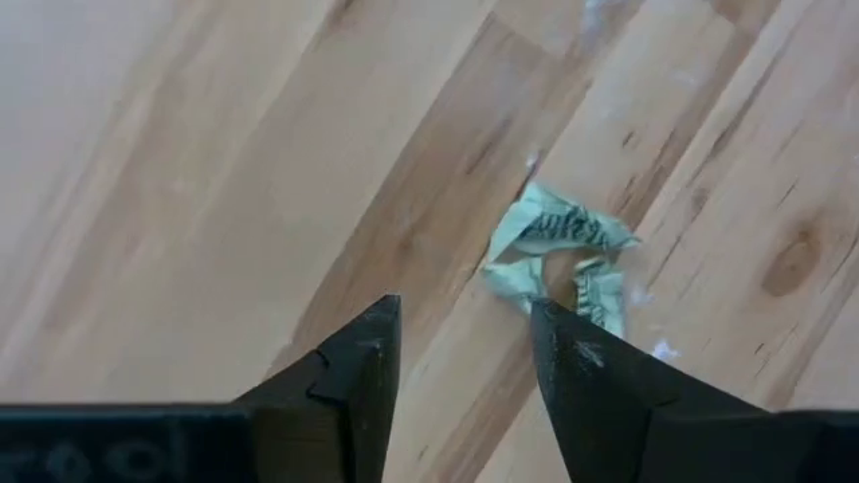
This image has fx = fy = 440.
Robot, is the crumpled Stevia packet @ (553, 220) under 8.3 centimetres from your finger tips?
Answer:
yes
